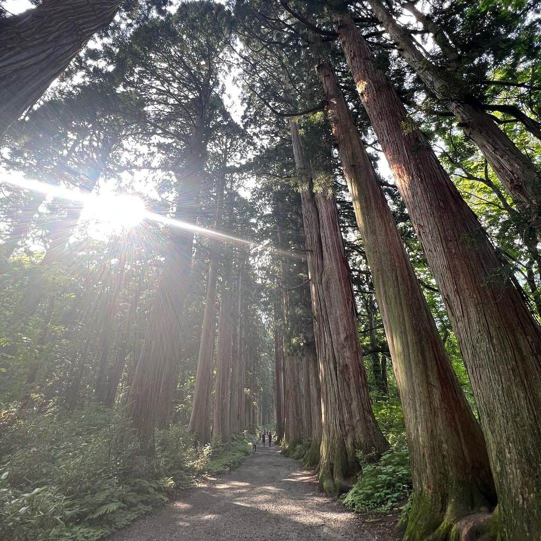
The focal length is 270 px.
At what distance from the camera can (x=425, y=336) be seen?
3594mm

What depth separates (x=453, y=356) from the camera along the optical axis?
460 inches

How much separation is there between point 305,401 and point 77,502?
38.9 ft

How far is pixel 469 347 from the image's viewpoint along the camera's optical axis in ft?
8.63

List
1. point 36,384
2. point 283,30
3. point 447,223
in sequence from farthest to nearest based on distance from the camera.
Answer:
1. point 36,384
2. point 283,30
3. point 447,223

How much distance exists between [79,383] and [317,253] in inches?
593

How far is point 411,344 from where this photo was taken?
142 inches

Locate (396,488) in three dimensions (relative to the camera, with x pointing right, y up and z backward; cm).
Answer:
(200, -344, -427)

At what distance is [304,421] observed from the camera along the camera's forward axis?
14695 millimetres

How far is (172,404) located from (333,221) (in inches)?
688

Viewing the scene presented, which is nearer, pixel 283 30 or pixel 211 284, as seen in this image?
pixel 283 30

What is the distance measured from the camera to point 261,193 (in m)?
14.6

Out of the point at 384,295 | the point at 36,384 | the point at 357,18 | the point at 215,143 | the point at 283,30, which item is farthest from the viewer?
the point at 215,143

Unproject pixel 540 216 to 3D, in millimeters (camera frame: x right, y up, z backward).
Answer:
(2175, 438, -2176)

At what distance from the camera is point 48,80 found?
2.55 m

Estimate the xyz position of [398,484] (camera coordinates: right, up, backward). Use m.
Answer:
(2.01, -3.35, -4.23)

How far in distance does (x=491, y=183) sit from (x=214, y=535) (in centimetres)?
1185

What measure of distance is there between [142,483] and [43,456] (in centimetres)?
196

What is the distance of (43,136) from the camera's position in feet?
33.4

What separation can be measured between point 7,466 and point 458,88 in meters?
8.94

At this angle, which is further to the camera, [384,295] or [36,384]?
[36,384]

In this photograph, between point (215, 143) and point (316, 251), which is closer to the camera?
point (316, 251)

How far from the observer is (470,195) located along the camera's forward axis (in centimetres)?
1008
